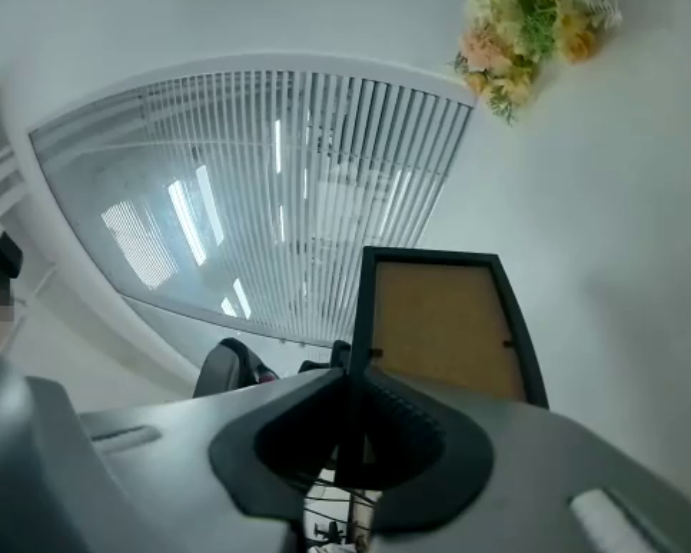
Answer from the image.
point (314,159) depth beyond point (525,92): 29.6 centimeters
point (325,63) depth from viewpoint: 28.5 centimeters
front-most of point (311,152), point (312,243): point (311,152)
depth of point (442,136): 35.0 centimeters
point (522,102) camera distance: 15.8 centimeters
